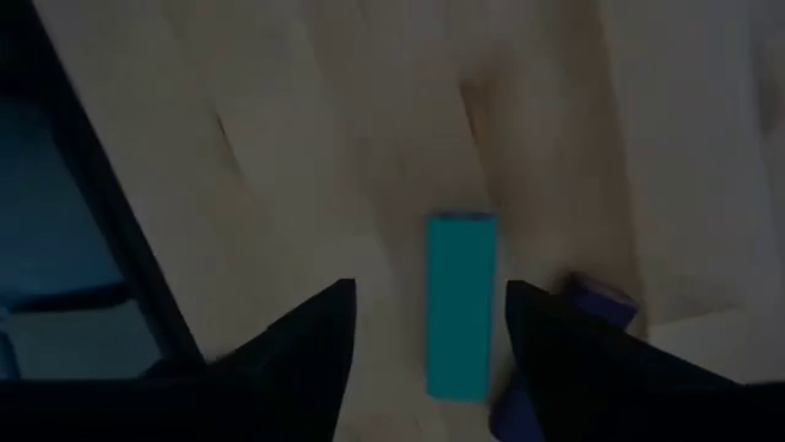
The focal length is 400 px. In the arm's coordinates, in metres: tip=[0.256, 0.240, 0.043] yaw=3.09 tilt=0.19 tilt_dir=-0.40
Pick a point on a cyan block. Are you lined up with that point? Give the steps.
Cyan block: pixel (460, 305)
Where the gripper would land: (442, 245)
Gap right in the image ≈ 0.007 m
Gap up in the image ≈ -0.024 m
Image right, in the arm's axes = (cos(yaw), sin(yaw)) = (cos(3.09), sin(3.09)) = (-0.999, 0.052)
Image up, in the arm's axes = (-sin(yaw), cos(yaw)) = (-0.052, -0.999)
Move = gap right × image right + gap up × image up = 0.007 × (-0.999, 0.052) + (-0.024) × (-0.052, -0.999) = (-0.006, 0.024) m
Target = tip + move = (0.256, 0.240) + (-0.006, 0.024) = (0.250, 0.264) m
Distance to move = √((-0.006)² + 0.024²) = 0.025 m
Lined up (within 0.02 m)? 0.025 ≥ 0.02, so no
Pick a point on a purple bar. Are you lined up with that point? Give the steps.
Purple bar: pixel (599, 301)
Where the gripper would land: (442, 245)
Gap right in the image ≈ 0.056 m
Gap up in the image ≈ -0.019 m
Image right, in the arm's axes = (cos(yaw), sin(yaw)) = (cos(3.09), sin(3.09)) = (-0.999, 0.052)
Image up, in the arm's axes = (-sin(yaw), cos(yaw)) = (-0.052, -0.999)
Move = gap right × image right + gap up × image up = 0.056 × (-0.999, 0.052) + (-0.019) × (-0.052, -0.999) = (-0.055, 0.022) m
Target = tip + move = (0.256, 0.240) + (-0.055, 0.022) = (0.201, 0.262) m
Distance to move = √((-0.055)² + 0.022²) = 0.059 m
Lined up (within 0.02 m)? 0.059 ≥ 0.02, so no
